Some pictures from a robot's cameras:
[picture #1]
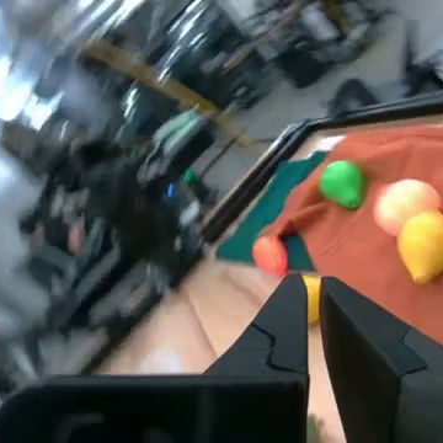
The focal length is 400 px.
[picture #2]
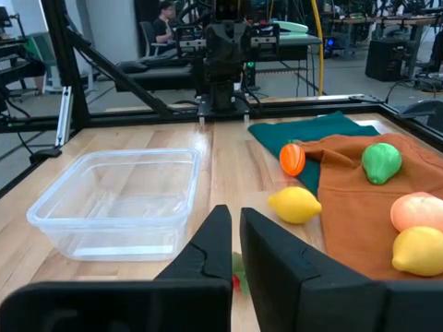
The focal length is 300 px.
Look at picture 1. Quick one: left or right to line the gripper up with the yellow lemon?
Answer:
Right.
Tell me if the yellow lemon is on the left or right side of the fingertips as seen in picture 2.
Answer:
Right.
